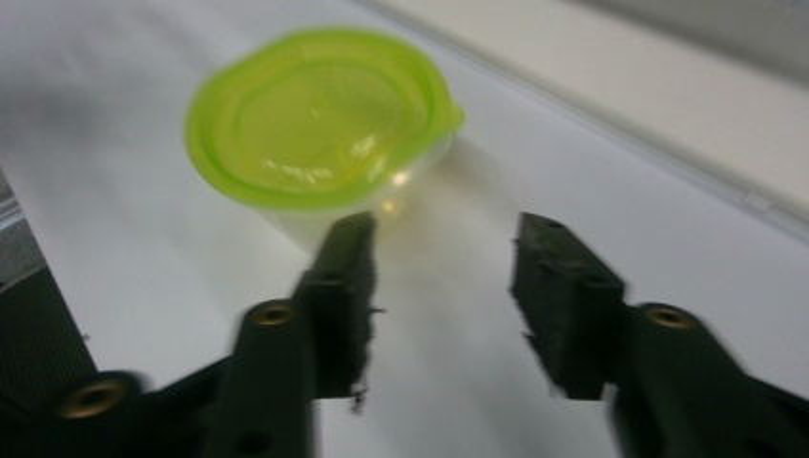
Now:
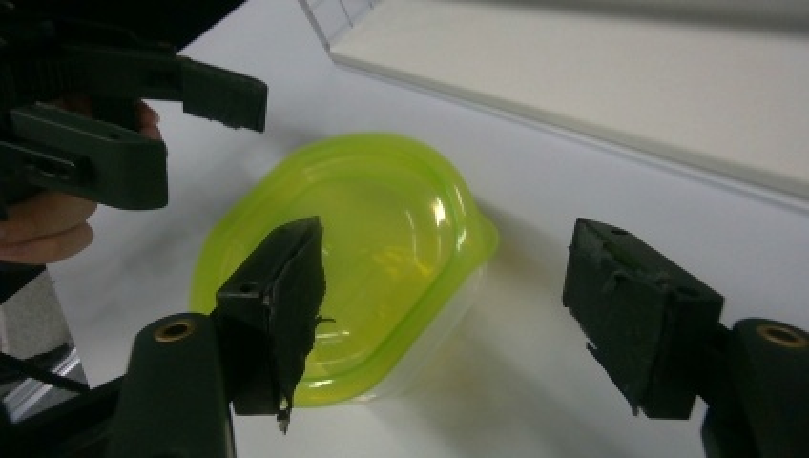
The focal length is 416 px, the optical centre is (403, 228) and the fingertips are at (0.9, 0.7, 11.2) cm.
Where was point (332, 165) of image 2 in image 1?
[332, 50]
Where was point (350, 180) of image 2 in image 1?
[345, 65]
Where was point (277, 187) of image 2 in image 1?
[277, 58]
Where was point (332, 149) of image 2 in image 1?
[334, 37]
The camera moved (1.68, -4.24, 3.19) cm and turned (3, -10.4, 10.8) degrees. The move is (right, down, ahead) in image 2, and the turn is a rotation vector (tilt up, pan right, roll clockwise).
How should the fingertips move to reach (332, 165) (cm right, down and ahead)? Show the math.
In image 1: (332, 50)
Lens distortion: small
Corrected for the turn = (332, 50) rotated by (-3, 10.4, -10.8) degrees = (380, 87)
Parallax in y = 87 − 165 = -78 px
Pixels from centre = 87 − 228 = -141 px
Depth = (focal length × move down − pixels from centre × move ahead) ÷ parallax = (416 × (-4.24) − (-141) × 3.19) ÷ (-78) = (-1763.84 − (-449.79)) ÷ (-78) = -1314.05 ÷ (-78) = 16.8 cm
Right of the camera = (x − centre x) × depth ÷ focal length = (332 − 403) × 16.8 ÷ 416 = -2.9 cm
Down from the camera = (y − centre y) × depth ÷ focal length = (165 − 228) × 16.8 ÷ 416 = -2.5 cm
Offset = (right, down, depth) − fingertips = (-2.9, -2.5, 16.8) − (0.9, 0.7, 11.2) = (-3.8, -3.2, 5.6) cm
Would the fingertips close on that exact spot? no
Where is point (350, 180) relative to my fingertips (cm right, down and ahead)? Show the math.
In image 1: (345, 65)
Lens distortion: small
Corrected for the turn = (345, 65) rotated by (-3, 10.4, -10.8) degrees = (394, 98)
Parallax in y = 98 − 180 = -82 px
Pixels from centre = 98 − 228 = -130 px
Depth = (focal length × move down − pixels from centre × move ahead) ÷ parallax = (416 × (-4.24) − (-130) × 3.19) ÷ (-82) = (-1763.84 − (-414.7)) ÷ (-82) = -1349.14 ÷ (-82) = 16.5 cm
Right of the camera = (x − centre x) × depth ÷ focal length = (350 − 403) × 16.5 ÷ 416 = -2.1 cm
Down from the camera = (y − centre y) × depth ÷ focal length = (180 − 228) × 16.5 ÷ 416 = -1.9 cm
Offset = (right, down, depth) − fingertips = (-2.1, -1.9, 16.5) − (0.9, 0.7, 11.2) = (-3.0, -2.6, 5.3) cm
Would the fingertips close on that exact spot? no
